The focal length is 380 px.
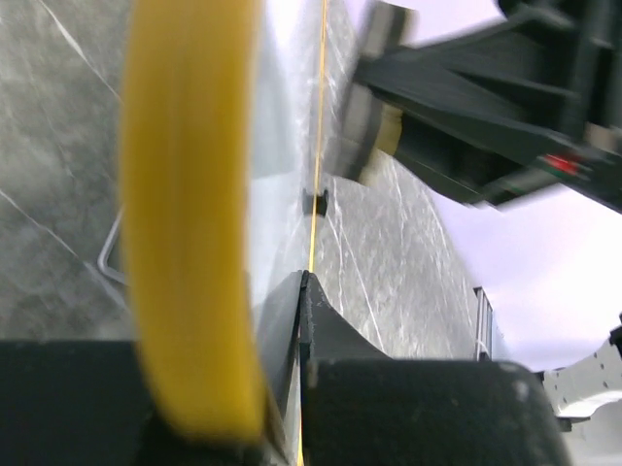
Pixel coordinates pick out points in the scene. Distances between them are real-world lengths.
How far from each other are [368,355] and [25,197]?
20.0 centimetres

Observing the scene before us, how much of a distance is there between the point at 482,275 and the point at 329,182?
606 millimetres

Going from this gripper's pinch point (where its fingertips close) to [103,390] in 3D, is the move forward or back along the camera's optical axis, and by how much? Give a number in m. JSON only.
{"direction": "back", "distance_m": 0.118}

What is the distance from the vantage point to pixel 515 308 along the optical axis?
90.7 cm

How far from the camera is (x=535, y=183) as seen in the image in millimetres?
164

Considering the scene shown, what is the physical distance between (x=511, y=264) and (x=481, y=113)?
32.04 inches

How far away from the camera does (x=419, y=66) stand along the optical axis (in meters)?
0.147

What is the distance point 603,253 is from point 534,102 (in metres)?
0.801

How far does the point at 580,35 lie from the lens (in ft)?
0.500

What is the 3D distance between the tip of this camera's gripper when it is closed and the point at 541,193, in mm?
118

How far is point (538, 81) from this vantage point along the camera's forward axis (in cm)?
15.5

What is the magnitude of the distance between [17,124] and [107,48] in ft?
0.298

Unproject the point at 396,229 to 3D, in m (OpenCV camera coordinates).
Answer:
(0.131, -0.009, 0.577)

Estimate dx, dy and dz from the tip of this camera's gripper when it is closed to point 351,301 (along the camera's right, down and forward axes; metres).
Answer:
(0.052, 0.055, 0.269)

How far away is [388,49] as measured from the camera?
0.147 meters

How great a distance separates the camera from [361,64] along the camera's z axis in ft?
0.474

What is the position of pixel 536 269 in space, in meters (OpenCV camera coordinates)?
(0.502, 0.075, 0.833)

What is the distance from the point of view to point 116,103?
24.8cm

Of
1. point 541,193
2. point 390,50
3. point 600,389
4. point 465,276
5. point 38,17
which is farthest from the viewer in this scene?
point 465,276

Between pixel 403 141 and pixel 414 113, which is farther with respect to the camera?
pixel 403 141

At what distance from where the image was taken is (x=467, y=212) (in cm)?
81.9

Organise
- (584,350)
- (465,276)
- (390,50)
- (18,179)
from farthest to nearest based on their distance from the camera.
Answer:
(584,350) > (465,276) > (18,179) > (390,50)

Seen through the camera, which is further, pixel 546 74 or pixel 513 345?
pixel 513 345

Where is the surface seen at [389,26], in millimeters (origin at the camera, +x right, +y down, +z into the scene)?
(32, -83, 149)

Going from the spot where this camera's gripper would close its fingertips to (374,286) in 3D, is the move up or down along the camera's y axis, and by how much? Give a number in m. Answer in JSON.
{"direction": "down", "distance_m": 0.046}

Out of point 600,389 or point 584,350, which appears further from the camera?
point 584,350
